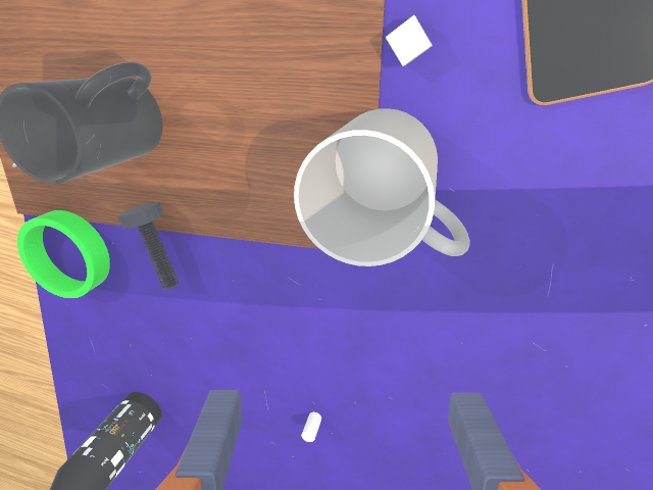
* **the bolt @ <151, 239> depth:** 0.40 m
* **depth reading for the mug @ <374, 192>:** 0.35 m
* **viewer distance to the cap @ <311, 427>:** 0.45 m
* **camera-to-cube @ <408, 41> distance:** 0.28 m
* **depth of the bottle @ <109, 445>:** 0.47 m
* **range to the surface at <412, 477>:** 0.47 m
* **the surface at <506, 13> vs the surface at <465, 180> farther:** the surface at <465, 180>
